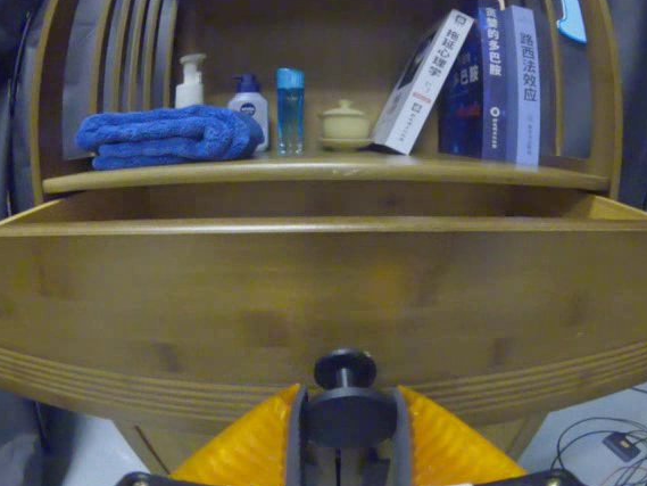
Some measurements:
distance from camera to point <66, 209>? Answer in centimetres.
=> The distance from the camera to point <66, 209> is 26.2 cm.
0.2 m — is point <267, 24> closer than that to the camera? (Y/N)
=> N
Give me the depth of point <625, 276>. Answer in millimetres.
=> Point <625, 276> lies at roughly 144 mm from the camera.
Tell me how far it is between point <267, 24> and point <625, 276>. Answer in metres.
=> Measured point to point, point <267, 24> and point <625, 276> are 0.655 m apart.
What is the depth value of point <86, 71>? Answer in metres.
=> The camera is separated from point <86, 71> by 0.324 m.
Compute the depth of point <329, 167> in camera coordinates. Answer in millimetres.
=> The depth of point <329, 167> is 280 mm.
